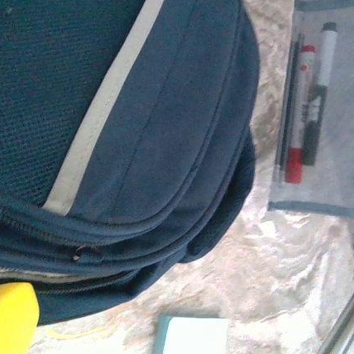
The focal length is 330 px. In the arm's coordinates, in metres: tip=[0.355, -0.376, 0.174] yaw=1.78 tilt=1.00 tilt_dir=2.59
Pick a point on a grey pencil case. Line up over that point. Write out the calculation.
Grey pencil case: at (338, 113)
Spot straight below the gripper: (73, 280)
Offset right in the image ≈ 0.206 m
Offset up in the image ≈ 0.126 m
Image right, in the arm's axes = (cos(yaw), sin(yaw)) = (cos(1.78), sin(1.78)) = (-0.208, 0.978)
Image up, in the arm's axes = (-sin(yaw), cos(yaw)) = (-0.978, -0.208)
Move = offset right × image right + offset up × image up = 0.206 × (-0.208, 0.978) + 0.126 × (-0.978, -0.208) = (-0.166, 0.175) m
New position = tip + move = (0.355, -0.376) + (-0.166, 0.175) = (0.189, -0.201) m
Distance to move = √((-0.166)² + 0.175²) = 0.241 m
Already lined up (within 0.02 m)? 0.241 ≥ 0.02, so no
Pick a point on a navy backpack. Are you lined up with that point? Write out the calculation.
Navy backpack: at (73, 97)
Spot straight below the gripper: (73, 280)
Offset right in the image ≈ -0.012 m
Offset up in the image ≈ 0.079 m
Image right, in the arm's axes = (cos(yaw), sin(yaw)) = (cos(1.78), sin(1.78)) = (-0.208, 0.978)
Image up, in the arm's axes = (-sin(yaw), cos(yaw)) = (-0.978, -0.208)
Move = offset right × image right + offset up × image up = -0.012 × (-0.208, 0.978) + 0.079 × (-0.978, -0.208) = (-0.075, -0.028) m
New position = tip + move = (0.355, -0.376) + (-0.075, -0.028) = (0.280, -0.404) m
Distance to move = √((-0.075)² + (-0.028)²) = 0.080 m
Lined up (within 0.02 m)? 0.080 ≥ 0.02, so no
